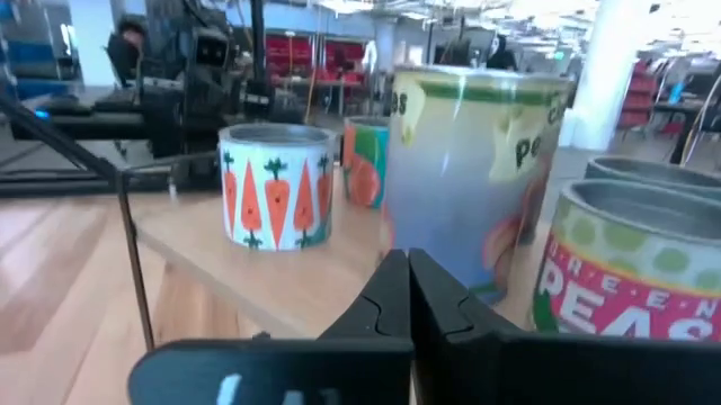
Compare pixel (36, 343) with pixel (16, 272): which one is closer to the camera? pixel (36, 343)
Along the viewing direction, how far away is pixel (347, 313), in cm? about 6.7 centimetres
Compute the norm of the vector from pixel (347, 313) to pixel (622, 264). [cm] about 9.9 centimetres
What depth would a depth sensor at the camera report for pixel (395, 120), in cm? about 15.7 centimetres
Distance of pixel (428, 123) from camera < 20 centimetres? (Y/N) Y
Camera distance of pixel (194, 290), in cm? about 40.2 centimetres
